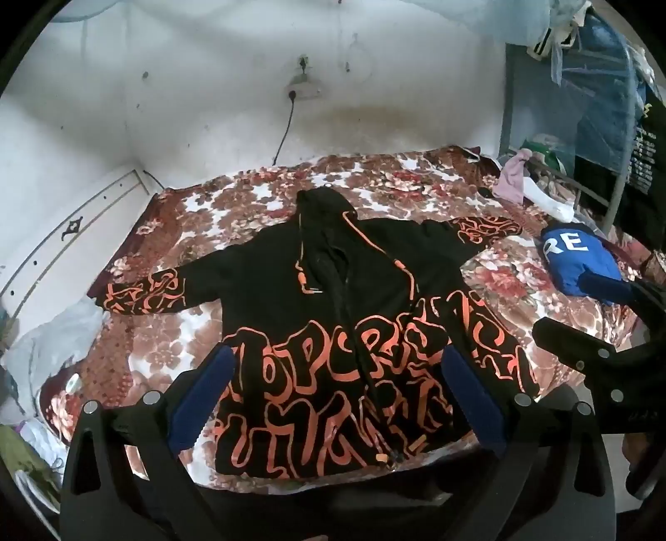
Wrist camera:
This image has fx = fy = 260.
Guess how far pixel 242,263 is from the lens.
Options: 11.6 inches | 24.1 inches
24.1 inches

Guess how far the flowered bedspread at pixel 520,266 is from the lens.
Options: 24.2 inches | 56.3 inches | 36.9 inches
24.2 inches

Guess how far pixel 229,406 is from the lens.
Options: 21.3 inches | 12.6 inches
12.6 inches

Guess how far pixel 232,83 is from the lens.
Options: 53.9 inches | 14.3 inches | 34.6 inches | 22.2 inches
34.6 inches

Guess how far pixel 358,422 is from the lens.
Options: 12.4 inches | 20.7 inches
12.4 inches

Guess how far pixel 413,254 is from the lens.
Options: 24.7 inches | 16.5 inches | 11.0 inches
24.7 inches

